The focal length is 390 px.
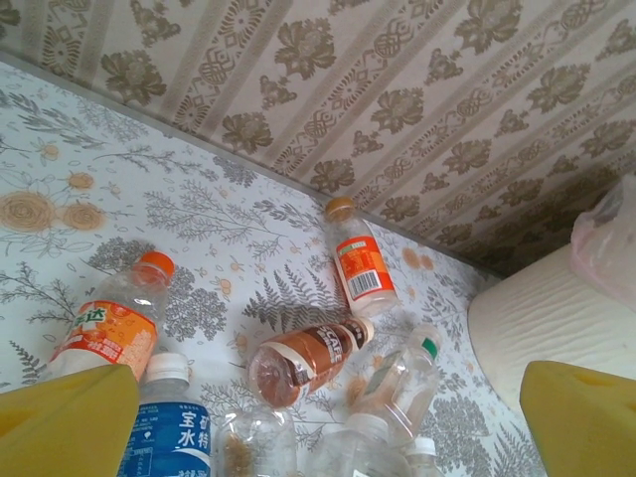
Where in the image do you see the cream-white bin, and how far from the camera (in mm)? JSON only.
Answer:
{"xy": [556, 318], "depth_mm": 502}

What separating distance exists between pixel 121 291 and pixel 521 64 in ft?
1.556

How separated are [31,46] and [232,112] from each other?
21.0 cm

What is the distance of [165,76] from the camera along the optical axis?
0.432m

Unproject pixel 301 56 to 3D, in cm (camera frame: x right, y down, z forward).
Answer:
(-2.2, -20.0, 42.1)

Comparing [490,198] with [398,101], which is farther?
[490,198]

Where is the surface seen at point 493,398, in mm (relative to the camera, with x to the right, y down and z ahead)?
(255, 237, 569)

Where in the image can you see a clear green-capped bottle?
[402,373]

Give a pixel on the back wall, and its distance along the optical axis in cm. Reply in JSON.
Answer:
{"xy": [343, 104], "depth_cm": 47.4}

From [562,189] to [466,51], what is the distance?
0.332 metres

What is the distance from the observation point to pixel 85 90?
1.393 feet

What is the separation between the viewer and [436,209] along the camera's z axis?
652 millimetres

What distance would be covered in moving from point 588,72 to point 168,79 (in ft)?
1.608

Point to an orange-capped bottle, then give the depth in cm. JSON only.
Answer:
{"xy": [104, 333], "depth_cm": 25.5}

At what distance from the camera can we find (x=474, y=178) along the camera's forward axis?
1.949 ft

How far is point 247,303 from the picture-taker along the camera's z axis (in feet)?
1.311

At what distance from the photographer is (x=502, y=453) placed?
520mm

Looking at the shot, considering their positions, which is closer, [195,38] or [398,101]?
[195,38]

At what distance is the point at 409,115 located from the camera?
1.618 ft

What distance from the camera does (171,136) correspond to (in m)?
0.449

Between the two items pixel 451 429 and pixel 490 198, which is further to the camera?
pixel 490 198
